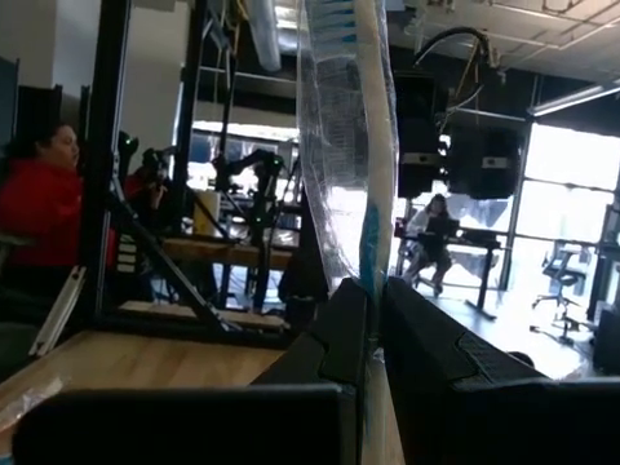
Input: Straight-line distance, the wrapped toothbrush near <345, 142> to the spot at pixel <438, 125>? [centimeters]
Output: 27.5 cm
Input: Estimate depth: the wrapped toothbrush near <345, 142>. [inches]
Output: 4.5 in
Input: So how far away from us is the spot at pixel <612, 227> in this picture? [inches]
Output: 138.3 in
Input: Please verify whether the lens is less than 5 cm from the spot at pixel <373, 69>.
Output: no
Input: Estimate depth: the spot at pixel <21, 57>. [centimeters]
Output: 339.9 cm
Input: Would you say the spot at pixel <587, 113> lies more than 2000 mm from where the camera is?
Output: yes
